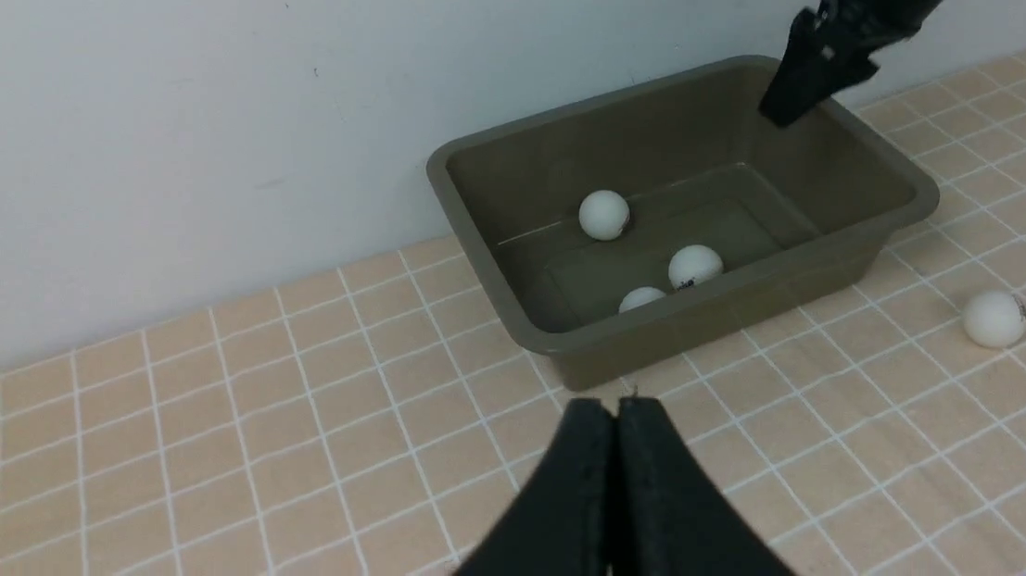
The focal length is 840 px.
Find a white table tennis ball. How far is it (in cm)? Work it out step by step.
Position in the image: (994, 318)
Endpoints: (994, 291), (994, 347)
Span in pixels = 347 - 291 = 56 px
True span ≈ 3.8 cm
Depth = focal length × true span / span in pixels = 840 × 3.8 / 56 = 57.0 cm
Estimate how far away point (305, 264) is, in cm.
65.8
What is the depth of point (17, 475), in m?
0.531
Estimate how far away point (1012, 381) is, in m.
0.556
